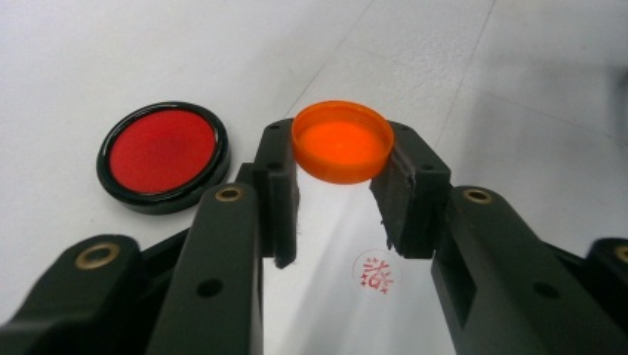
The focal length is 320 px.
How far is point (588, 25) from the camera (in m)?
0.27
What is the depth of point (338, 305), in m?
0.15
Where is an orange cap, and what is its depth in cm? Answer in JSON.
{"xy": [341, 141], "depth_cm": 8.1}
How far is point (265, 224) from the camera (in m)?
0.08
